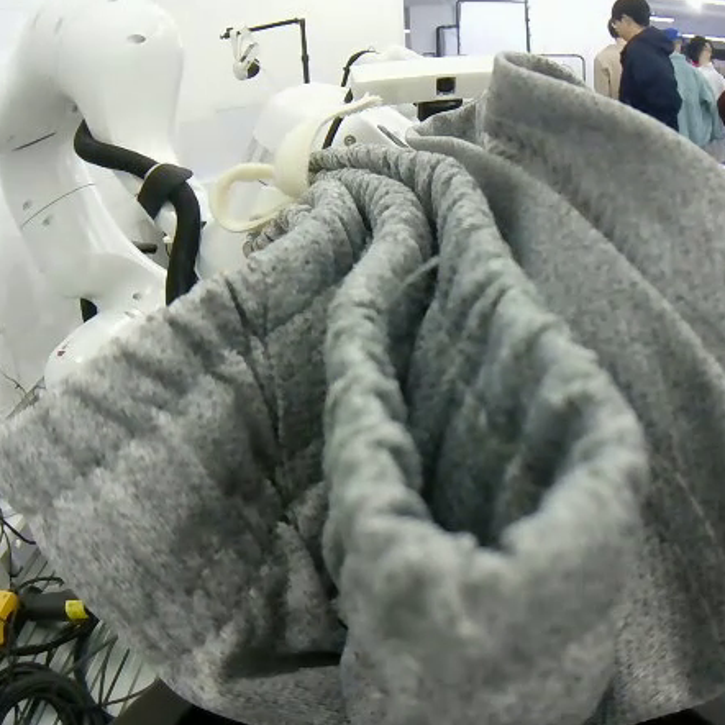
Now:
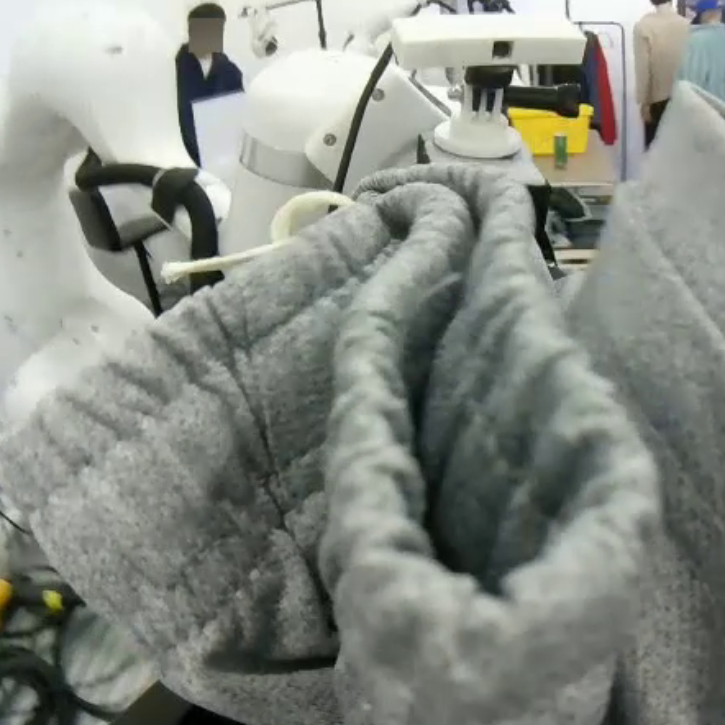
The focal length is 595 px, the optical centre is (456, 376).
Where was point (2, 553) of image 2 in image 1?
[3, 562]
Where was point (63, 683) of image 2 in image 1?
[90, 700]
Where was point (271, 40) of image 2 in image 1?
[254, 61]
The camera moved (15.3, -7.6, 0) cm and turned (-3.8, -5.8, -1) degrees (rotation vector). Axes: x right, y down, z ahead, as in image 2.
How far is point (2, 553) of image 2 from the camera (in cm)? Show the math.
Match in image 1: (3, 562)
Lens distortion: too large to triangulate
Estimated depth ≈ 78.7 cm
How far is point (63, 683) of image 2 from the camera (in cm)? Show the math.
Match in image 1: (90, 700)
Lens distortion: too large to triangulate
Estimated depth ≈ 60.6 cm
